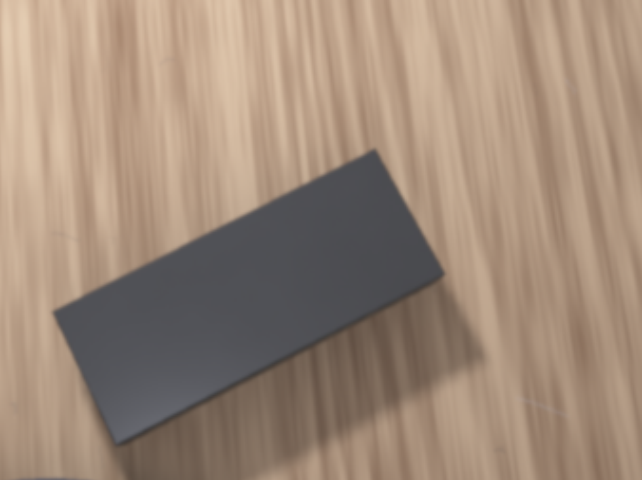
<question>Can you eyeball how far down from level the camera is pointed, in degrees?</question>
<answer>79</answer>
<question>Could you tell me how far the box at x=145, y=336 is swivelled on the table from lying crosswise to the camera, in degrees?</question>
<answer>28</answer>
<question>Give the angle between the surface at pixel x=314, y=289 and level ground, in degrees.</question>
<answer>0</answer>
